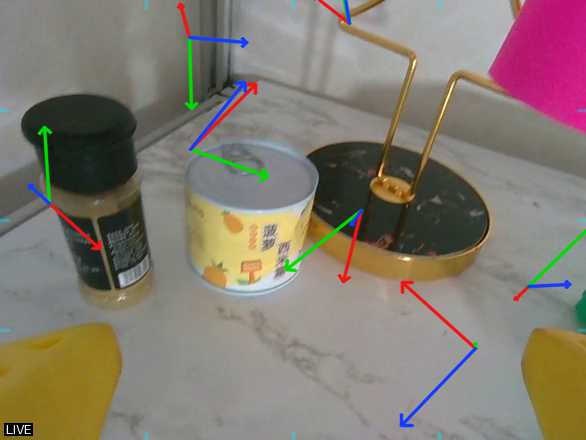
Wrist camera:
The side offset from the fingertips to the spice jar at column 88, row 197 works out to 9.7 cm left.
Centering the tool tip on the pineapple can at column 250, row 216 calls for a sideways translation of 3.6 cm left.
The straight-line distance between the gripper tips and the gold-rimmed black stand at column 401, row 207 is 21.4 cm.
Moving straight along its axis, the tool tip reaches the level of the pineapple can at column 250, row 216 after 10.8 cm.
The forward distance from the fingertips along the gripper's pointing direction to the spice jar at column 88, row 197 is 8.0 cm.
